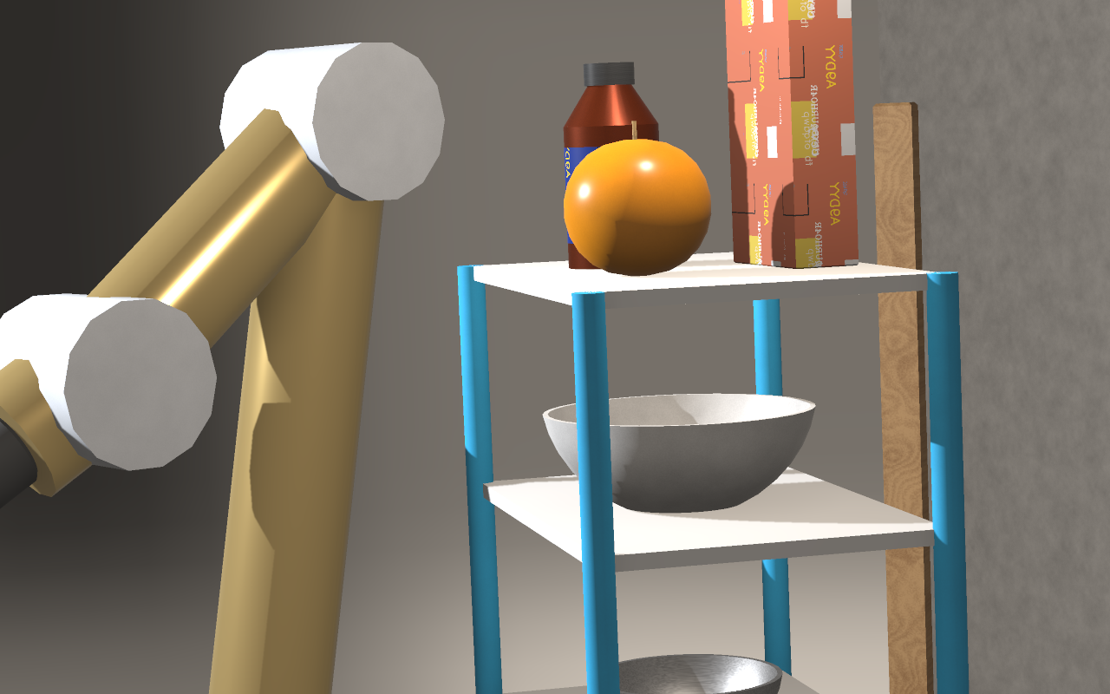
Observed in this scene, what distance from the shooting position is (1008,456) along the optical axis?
6.281 meters

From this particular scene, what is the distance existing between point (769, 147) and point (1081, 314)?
469.3 centimetres

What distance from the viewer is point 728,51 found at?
57.97 inches

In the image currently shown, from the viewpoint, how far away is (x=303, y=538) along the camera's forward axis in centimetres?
170.1

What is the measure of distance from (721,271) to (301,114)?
15.58 inches

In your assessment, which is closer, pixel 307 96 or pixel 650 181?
pixel 650 181

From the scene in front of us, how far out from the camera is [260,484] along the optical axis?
5.589 ft

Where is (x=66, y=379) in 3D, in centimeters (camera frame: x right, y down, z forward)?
(-29.9, 2.0, 154.4)

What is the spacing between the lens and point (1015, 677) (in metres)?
6.325

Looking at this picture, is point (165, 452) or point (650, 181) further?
point (165, 452)

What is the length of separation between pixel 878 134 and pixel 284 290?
179.4 centimetres

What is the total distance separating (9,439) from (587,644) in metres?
0.459

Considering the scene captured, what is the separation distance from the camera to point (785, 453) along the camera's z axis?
1.413 meters

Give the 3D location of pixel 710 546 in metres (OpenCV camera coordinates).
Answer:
(0.081, 0.103, 1.309)

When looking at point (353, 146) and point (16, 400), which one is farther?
point (353, 146)

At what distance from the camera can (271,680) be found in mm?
1696

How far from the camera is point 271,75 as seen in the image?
1.726m

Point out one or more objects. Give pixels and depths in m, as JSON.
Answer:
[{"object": "bowl", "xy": [692, 451], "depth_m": 1.380}]
